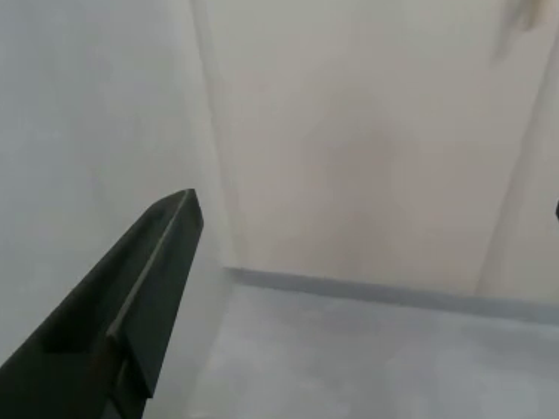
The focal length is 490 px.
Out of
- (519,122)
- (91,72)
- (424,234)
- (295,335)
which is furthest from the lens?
(295,335)

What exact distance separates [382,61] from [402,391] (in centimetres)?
50.4

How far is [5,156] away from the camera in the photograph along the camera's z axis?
1.283ft

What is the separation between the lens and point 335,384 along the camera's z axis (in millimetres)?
767

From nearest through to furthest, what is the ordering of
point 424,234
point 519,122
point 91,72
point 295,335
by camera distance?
point 91,72 → point 519,122 → point 424,234 → point 295,335

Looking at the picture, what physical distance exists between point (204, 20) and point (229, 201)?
0.261 m

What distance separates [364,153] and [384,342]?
14.08 inches

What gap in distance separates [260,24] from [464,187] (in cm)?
32.4

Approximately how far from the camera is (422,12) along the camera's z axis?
49.4 centimetres

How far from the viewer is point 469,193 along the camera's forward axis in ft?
2.059

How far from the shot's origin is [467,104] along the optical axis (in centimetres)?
54.6

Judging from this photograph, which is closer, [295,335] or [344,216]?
[344,216]

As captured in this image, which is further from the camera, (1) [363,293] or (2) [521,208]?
(1) [363,293]

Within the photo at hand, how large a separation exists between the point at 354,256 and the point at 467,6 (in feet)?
1.305

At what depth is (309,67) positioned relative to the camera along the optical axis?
1.859ft

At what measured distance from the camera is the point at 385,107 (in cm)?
57.5

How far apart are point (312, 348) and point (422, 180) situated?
354mm

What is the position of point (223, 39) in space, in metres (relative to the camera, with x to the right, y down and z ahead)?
(-0.061, -0.191, 0.572)

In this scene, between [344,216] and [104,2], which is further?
[344,216]

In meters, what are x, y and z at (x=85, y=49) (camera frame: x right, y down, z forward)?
(-0.165, -0.138, 0.454)

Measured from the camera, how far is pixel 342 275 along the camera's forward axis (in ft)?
2.579

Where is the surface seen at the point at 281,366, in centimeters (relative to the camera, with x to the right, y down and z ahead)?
(0.5, 25.6, 79.7)

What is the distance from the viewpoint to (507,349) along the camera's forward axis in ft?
2.560
